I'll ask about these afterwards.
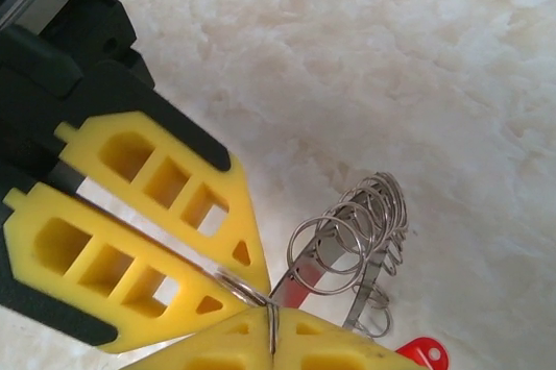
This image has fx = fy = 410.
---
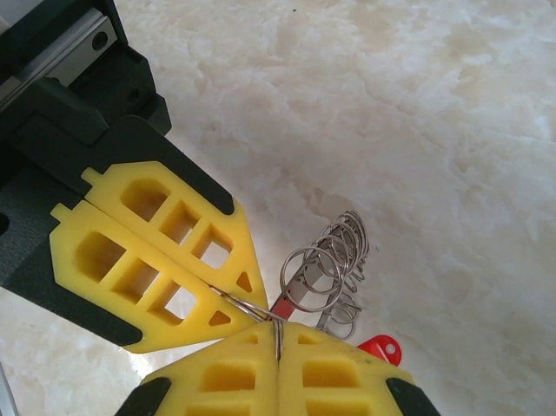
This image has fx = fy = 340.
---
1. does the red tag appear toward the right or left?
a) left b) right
b)
